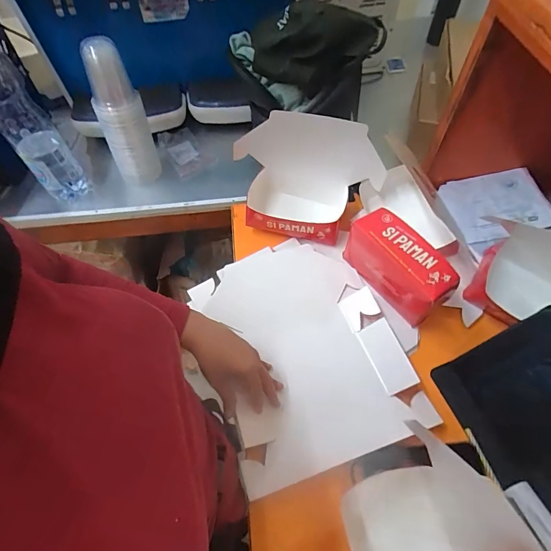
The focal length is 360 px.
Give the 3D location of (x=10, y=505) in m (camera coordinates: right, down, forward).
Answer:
(-0.134, 0.117, 0.181)

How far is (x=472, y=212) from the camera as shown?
26.93 inches

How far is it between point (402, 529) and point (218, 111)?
87.1 cm

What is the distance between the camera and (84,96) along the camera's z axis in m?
0.763

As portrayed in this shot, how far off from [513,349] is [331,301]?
270mm

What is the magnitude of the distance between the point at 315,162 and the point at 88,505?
60.3 centimetres

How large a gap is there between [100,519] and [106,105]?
68.4cm

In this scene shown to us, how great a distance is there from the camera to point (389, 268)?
0.578m

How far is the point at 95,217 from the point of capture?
2.508 ft

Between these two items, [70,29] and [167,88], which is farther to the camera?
[167,88]

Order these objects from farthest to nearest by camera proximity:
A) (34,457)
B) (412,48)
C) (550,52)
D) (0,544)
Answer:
(412,48) → (550,52) → (34,457) → (0,544)

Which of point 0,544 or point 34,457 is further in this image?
point 34,457

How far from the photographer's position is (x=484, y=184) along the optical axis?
69.7cm

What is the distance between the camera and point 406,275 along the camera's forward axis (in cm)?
54.0

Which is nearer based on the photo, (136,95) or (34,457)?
(34,457)

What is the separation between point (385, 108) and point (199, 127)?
0.524 meters

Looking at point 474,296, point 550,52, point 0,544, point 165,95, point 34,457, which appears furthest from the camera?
point 165,95

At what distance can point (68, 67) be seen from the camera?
2.445ft

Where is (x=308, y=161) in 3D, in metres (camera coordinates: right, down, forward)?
(0.061, -0.214, 0.667)

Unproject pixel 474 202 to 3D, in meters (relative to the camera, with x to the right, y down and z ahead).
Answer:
(0.387, -0.142, 0.695)

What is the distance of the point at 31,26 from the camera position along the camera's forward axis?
27.95 inches

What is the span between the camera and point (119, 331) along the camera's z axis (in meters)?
0.283

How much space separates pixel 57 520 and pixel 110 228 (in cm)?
69.1
